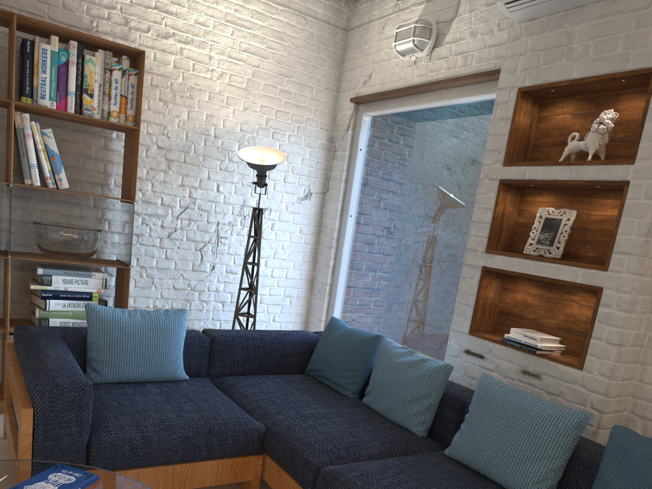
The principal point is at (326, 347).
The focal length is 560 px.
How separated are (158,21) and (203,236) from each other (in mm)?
1387

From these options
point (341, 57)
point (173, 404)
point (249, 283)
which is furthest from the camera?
point (341, 57)

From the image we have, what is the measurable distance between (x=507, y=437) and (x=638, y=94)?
63.2 inches

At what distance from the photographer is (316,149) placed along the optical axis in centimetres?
439

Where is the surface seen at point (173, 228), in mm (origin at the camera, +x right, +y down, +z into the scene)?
(-1086, -853, 3954)

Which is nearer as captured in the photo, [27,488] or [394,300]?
[27,488]

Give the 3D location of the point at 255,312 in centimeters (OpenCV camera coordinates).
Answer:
(-51, -26, 399)

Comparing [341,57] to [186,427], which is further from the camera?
[341,57]

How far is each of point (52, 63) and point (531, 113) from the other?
8.45 feet

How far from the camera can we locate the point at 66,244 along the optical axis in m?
3.26

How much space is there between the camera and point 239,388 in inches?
122

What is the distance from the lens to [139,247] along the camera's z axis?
3.86 meters

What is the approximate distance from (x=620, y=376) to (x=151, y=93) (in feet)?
10.7

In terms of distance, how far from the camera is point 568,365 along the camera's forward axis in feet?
8.21

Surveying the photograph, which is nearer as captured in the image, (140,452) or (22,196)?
(140,452)

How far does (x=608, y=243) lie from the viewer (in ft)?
8.30

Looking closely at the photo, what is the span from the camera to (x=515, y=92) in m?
2.75

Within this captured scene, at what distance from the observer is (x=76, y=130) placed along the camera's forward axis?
3481mm

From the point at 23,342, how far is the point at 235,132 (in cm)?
223

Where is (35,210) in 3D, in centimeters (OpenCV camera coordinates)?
(-181, -86, 347)

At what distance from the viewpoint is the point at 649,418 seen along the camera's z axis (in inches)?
93.6

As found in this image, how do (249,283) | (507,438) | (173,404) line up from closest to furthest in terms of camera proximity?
1. (507,438)
2. (173,404)
3. (249,283)

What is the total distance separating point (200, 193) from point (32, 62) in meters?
1.28
